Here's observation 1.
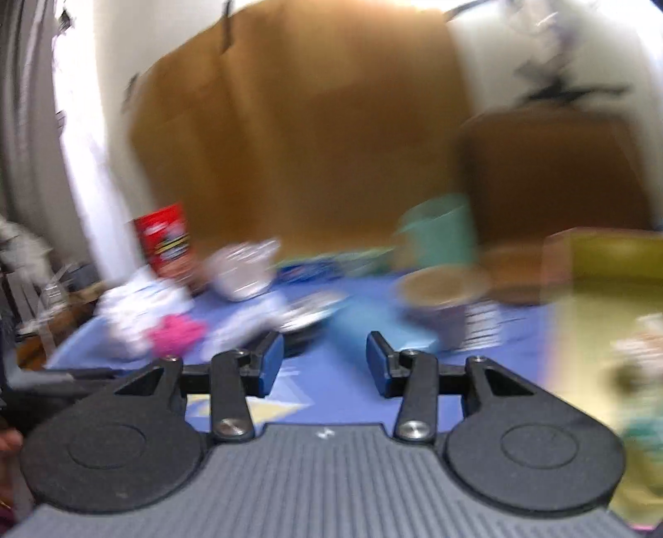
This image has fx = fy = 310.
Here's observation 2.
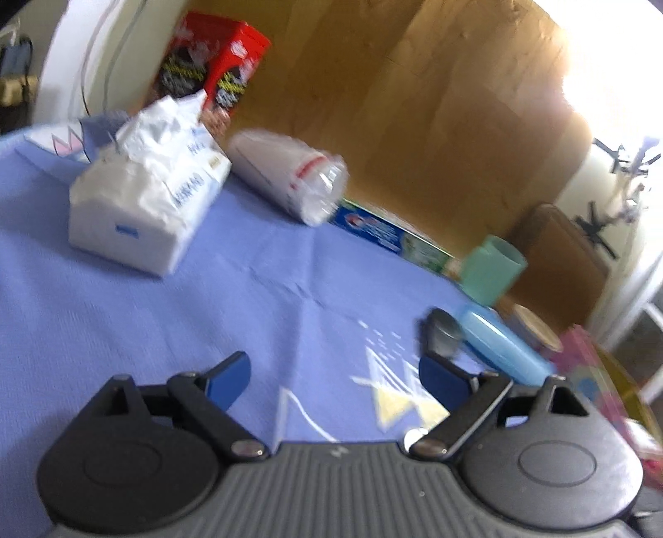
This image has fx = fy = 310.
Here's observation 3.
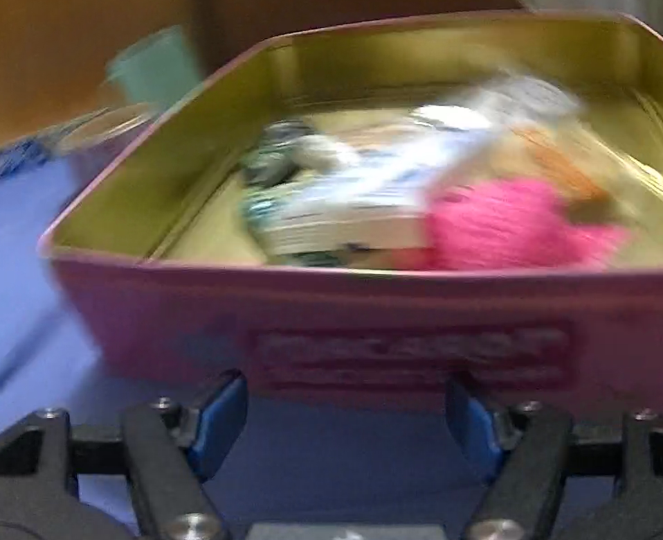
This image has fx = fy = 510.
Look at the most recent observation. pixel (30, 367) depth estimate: 9.3 inches
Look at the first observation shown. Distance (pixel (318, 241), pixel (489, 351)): 16.3 inches
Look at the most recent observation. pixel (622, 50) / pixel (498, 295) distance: 12.5 inches
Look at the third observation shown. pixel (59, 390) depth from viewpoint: 8.6 inches
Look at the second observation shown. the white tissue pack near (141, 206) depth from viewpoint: 5.9 inches
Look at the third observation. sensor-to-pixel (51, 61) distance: 21.6 inches
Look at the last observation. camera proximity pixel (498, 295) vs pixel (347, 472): pixel (498, 295)
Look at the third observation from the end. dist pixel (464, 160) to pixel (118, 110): 34.9 inches
